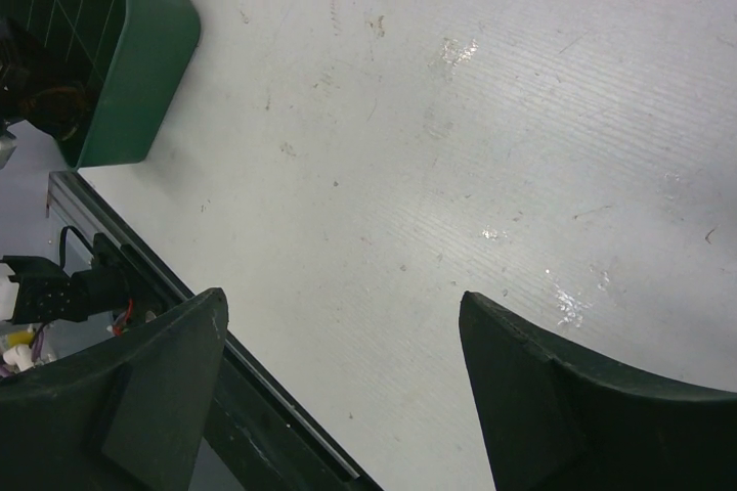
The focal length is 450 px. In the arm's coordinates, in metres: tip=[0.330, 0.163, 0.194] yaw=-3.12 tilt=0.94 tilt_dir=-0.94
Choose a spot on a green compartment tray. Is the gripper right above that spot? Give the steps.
Green compartment tray: at (123, 41)
Where the gripper would land: (518, 240)
Offset right in the picture ≈ -0.343 m
Offset up in the picture ≈ 0.167 m
Picture right, in the arm's axes = (cos(yaw), sin(yaw)) = (cos(-3.12), sin(-3.12)) = (-1.000, -0.022)
Picture up, in the arm's axes = (-sin(yaw), cos(yaw)) = (0.022, -1.000)
Move = offset right × picture right + offset up × picture up = -0.343 × (-1.000, -0.022) + 0.167 × (0.022, -1.000) = (0.347, -0.159) m
Goal = tip + move = (0.330, 0.163) + (0.347, -0.159) = (0.677, 0.004) m
Length of the move = √(0.347² + (-0.159)²) = 0.382 m
Lined up (within 0.02 m)? 0.382 ≥ 0.02, so no
